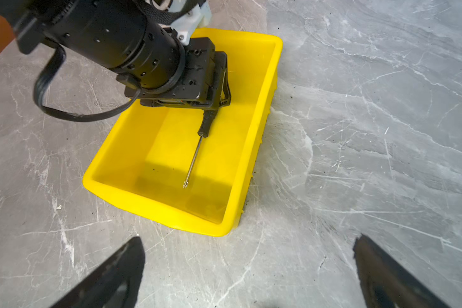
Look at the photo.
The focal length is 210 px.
Along the gripper's pointing direction, how far is the fingertip plane from the screwdriver? Report lengths in centimetres. Leave out the unit.

22.8

Determine whether the screwdriver is positioned to the right of the gripper in the frame. Yes or no?

No.

